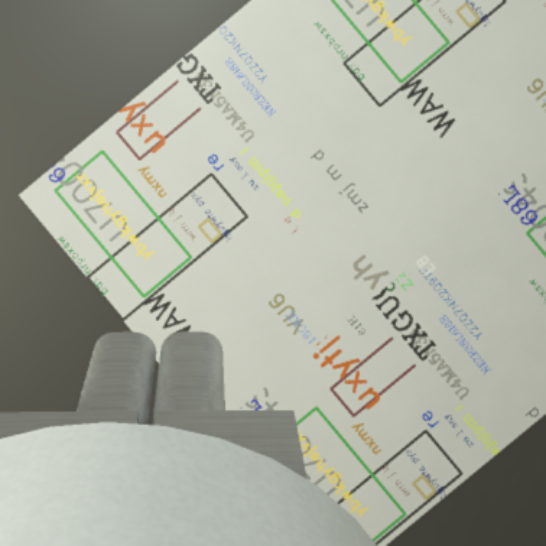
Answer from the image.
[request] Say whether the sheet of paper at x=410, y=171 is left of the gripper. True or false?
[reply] false
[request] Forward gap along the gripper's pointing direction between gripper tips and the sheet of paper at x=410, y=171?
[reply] 16.9 cm
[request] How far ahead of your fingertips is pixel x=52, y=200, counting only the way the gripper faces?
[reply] 16.8 cm
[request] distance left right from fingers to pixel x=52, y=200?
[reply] 5.4 cm left
